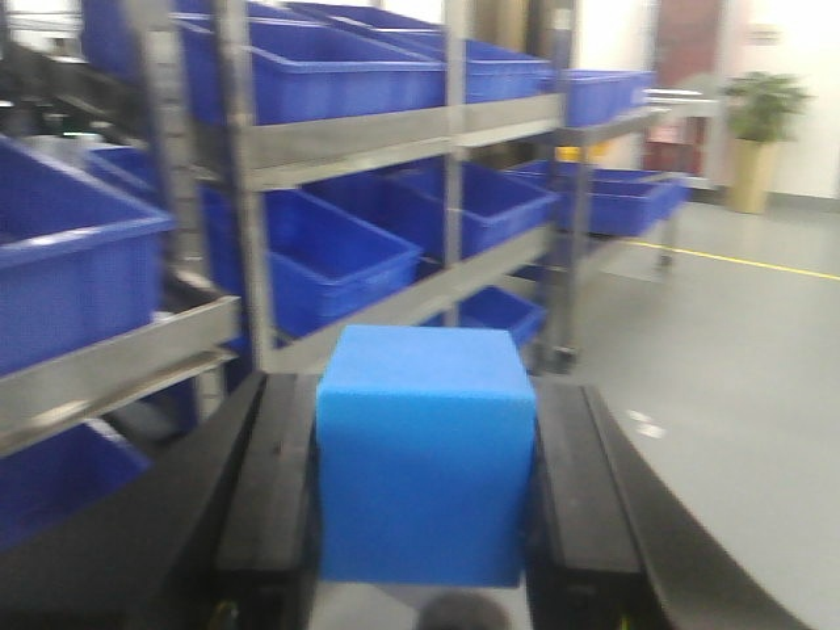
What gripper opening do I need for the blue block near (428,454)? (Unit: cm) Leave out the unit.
3
